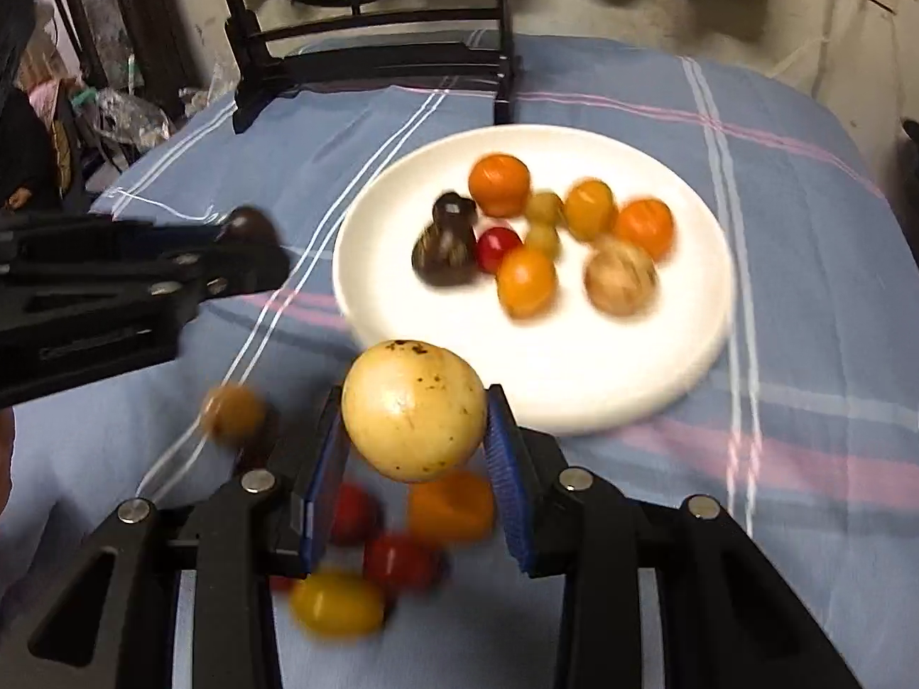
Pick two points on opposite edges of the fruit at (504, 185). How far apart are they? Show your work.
Actual span ≈ 4.3 cm
Endpoints: (468, 185), (529, 185)
Apparent span = 529 - 468 = 61 px
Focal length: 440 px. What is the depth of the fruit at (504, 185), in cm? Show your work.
Distance = focal length · actual span / apparent span = 440 · 4.3 / 61 = 31.0 cm
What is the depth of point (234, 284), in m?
0.138
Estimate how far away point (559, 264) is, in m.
0.277
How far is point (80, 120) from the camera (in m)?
1.547
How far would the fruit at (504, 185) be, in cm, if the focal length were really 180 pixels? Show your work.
Distance = focal length · actual span / apparent span = 180 · 4.3 / 61 = 12.7 cm
